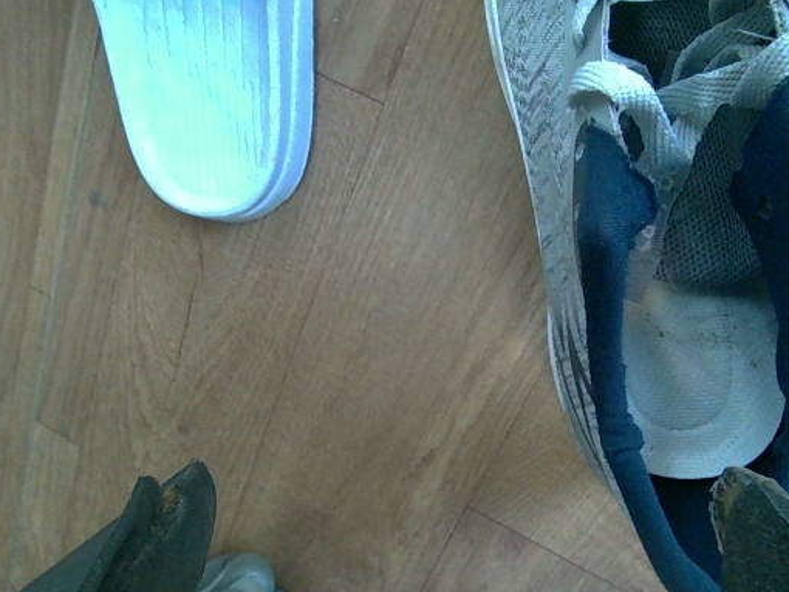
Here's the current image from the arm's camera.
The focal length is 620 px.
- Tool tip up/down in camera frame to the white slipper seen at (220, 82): Up.
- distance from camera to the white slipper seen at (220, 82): 10 inches.
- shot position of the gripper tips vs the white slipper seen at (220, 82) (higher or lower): Lower.
